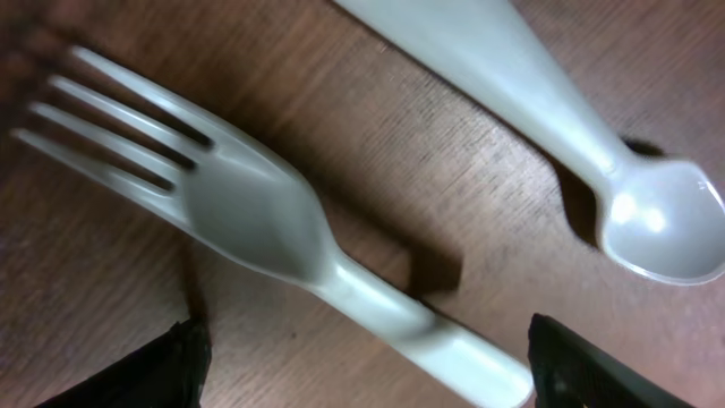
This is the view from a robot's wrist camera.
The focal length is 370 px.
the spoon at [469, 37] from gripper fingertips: 7 centimeters
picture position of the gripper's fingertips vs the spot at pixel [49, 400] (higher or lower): higher
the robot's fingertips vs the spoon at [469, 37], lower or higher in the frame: lower
